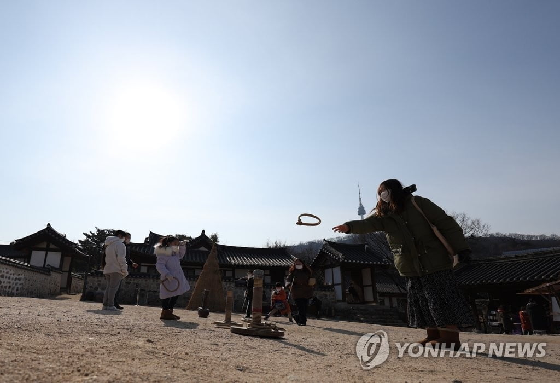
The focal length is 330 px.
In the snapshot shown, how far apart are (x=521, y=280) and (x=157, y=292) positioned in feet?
57.7

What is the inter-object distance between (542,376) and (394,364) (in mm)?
1190

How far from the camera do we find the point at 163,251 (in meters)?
6.52

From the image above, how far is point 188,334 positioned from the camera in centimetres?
421

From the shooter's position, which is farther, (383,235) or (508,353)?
(383,235)

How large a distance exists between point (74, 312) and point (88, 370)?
15.4 ft

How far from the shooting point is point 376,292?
871 inches

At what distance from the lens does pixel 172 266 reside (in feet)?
21.5

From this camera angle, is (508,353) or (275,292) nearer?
(508,353)

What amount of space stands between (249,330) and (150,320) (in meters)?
2.02

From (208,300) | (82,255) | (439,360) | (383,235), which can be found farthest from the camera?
(383,235)

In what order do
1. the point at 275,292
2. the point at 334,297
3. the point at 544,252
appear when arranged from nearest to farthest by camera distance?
1. the point at 275,292
2. the point at 544,252
3. the point at 334,297

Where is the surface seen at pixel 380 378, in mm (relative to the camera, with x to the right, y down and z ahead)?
(764, 1418, 2533)

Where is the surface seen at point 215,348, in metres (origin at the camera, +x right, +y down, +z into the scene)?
(-0.63, 1.54, 3.28)

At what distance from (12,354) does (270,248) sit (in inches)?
1039

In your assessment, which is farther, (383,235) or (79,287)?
(383,235)

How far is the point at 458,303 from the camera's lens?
3703 millimetres

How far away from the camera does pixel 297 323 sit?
28.5 ft

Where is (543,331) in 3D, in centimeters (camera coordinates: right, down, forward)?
(961, 511, 1218)

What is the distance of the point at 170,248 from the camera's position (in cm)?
659

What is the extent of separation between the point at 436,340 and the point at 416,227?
4.40 feet

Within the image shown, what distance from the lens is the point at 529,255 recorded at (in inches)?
664

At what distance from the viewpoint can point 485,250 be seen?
50.3 meters
